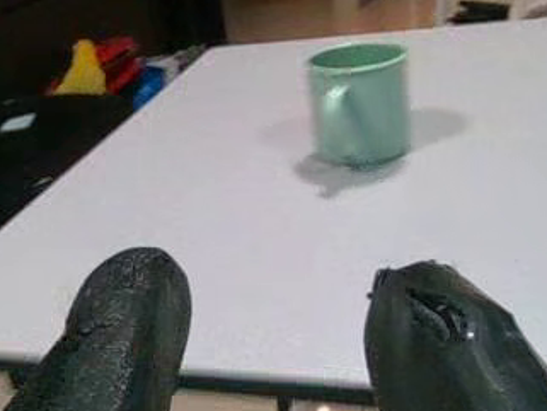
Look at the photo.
farther item, the green mug at x=360, y=104 vs the spot at x=259, y=347 - the green mug at x=360, y=104
the spot at x=401, y=191 camera depth - 19.4 inches
the spot at x=403, y=154 range from camera - 21.6 inches
closest between the spot at x=215, y=387 and the spot at x=372, y=79 - the spot at x=215, y=387
farther object (the spot at x=477, y=299 | the spot at x=338, y=121) - the spot at x=338, y=121
